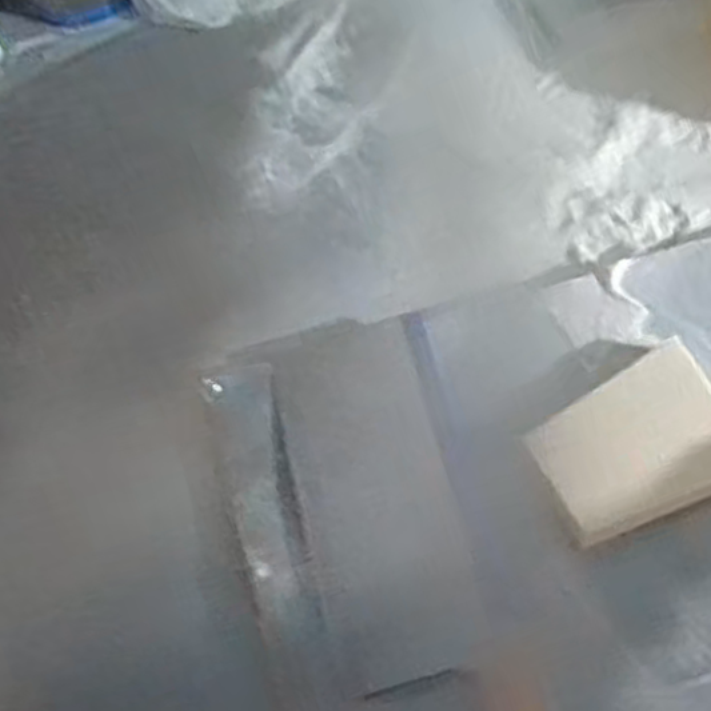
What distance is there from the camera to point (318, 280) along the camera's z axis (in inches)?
25.60

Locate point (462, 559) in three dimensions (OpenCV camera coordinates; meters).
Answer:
(0.059, 0.112, 0.526)

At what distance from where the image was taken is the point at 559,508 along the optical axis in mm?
525

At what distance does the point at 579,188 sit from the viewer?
660mm

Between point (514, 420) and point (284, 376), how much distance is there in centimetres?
13.8

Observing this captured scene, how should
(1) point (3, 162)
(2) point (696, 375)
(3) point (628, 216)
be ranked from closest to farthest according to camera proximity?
(2) point (696, 375), (3) point (628, 216), (1) point (3, 162)

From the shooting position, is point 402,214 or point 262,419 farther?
point 402,214

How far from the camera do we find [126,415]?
2.070ft

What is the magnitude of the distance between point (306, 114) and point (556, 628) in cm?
39.5

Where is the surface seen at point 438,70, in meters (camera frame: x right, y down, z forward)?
(0.061, -0.192, 0.720)

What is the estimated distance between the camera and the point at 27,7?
0.775 m

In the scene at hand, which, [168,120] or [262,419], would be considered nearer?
[262,419]

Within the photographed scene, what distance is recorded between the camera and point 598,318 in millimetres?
593

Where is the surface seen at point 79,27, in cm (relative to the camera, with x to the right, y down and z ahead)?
(-18.8, -22.2, 77.2)

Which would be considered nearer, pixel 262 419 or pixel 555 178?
pixel 262 419

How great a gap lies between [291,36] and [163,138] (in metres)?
0.119

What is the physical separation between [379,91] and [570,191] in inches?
6.01

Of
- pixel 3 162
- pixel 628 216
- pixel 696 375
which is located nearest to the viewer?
pixel 696 375

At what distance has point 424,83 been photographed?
0.717 meters

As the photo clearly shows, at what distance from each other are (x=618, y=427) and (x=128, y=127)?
394 mm

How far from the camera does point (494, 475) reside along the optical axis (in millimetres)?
549

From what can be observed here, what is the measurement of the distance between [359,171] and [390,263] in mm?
74

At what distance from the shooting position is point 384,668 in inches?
19.69
